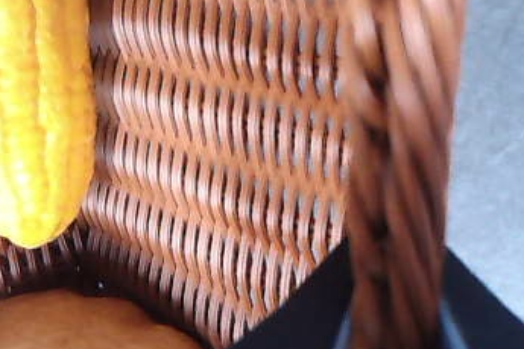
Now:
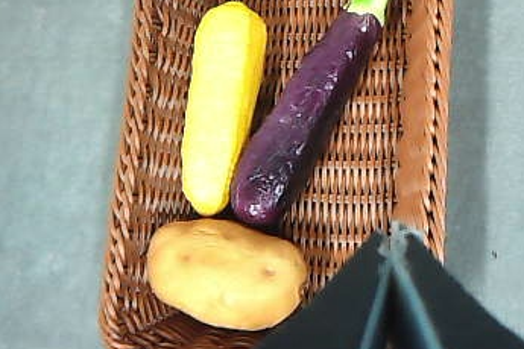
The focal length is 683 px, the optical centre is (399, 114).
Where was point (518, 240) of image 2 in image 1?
out of view
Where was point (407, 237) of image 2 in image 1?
on the gripper
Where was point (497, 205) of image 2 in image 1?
out of view
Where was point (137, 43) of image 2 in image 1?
out of view
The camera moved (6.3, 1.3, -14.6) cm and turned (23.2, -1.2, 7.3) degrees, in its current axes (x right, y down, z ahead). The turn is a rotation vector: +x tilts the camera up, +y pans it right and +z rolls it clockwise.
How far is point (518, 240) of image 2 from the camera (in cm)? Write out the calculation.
In image 1: out of view, so can't triangulate
Depth ~ 42.3 cm
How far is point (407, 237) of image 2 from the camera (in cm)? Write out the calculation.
In image 1: it moves with the camera, so can't triangulate
Depth ~ 12.2 cm
